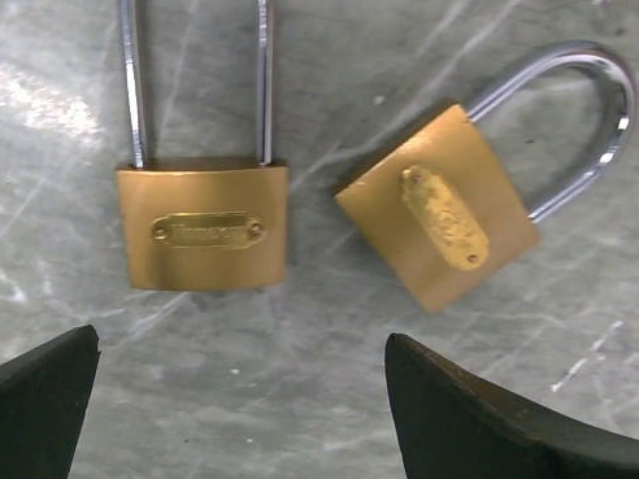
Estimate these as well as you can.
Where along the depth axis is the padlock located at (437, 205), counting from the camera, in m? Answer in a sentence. Seen from the camera, the padlock located at (437, 205) lies at a depth of 0.175 meters.
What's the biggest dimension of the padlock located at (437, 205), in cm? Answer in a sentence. Lengthwise, the padlock located at (437, 205) comes in at around 10.5 centimeters.
